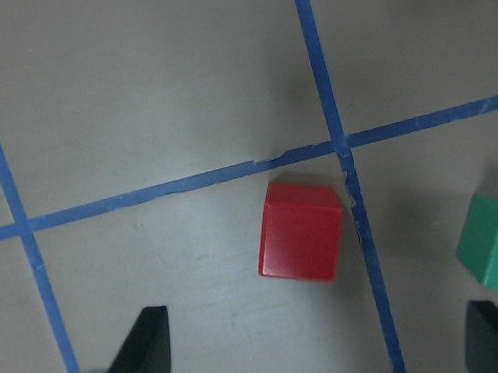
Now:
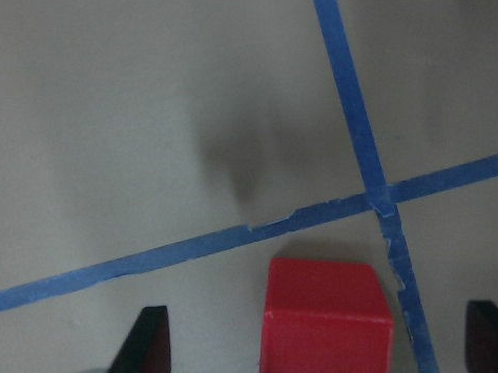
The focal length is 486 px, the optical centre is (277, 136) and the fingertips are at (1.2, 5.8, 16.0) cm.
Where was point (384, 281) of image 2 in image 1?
[342, 200]
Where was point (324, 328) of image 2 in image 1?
[300, 213]
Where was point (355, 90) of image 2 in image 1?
[324, 74]
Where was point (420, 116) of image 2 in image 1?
[366, 93]
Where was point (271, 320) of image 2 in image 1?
[267, 210]
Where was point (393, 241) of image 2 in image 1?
[348, 173]
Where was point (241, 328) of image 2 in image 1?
[247, 230]
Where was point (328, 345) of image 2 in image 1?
[302, 224]
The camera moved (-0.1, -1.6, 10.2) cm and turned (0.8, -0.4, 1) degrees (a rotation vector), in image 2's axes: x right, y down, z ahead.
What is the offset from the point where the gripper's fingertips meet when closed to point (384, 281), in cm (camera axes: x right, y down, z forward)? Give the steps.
Match in image 1: (342, 200)
Lens distortion: small
Corrected for the turn = (342, 200) rotated by (-0.8, 0.4, -1) degrees = (347, 206)
Disparity in y = 206 - 281 = -75 px
Pixels from centre = 206 - 136 = 70 px
Depth = (focal length * move down - pixels from centre * move ahead) / disparity = (486 * (-1.6) - 70 * 10.2) / (-75) = (-777.6 - 714) / (-75) = -1491.6 / (-75) = 19.9 cm
Right of the camera = (x - centre x) * depth / focal length = (384 - 277) * 19.9 / 486 = 4.4 cm
Down from the camera = (y - centre y) * depth / focal length = (281 - 136) * 19.9 / 486 = 5.9 cm
From the fingertips = (right, down, depth) - fingertips = (4.4, 5.9, 19.9) - (1.2, 5.8, 16.0) = (3.2, 0.1, 3.9) cm
Is that point where the fingertips would close? no
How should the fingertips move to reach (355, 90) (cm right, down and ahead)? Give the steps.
Match in image 1: (324, 74)
Lens distortion: small
Corrected for the turn = (324, 74) rotated by (-0.8, 0.4, -1) degrees = (326, 80)
Disparity in x = 326 - 355 = -29 px
Pixels from centre = 326 - 277 = 49 px
Depth = (focal length * move right - pixels from centre * move ahead) / disparity = (486 * (-0.1) - 49 * 10.2) / (-29) = (-48.6 - 499.8) / (-29) = -548.4 / (-29) = 18.9 cm
Right of the camera = (x - centre x) * depth / focal length = (355 - 277) * 18.9 / 486 = 3.0 cm
Down from the camera = (y - centre y) * depth / focal length = (90 - 136) * 18.9 / 486 = -1.8 cm
From the fingertips = (right, down, depth) - fingertips = (3.0, -1.8, 18.9) - (1.2, 5.8, 16.0) = (1.8, -7.6, 2.9) cm
Is that point where the fingertips would close? no
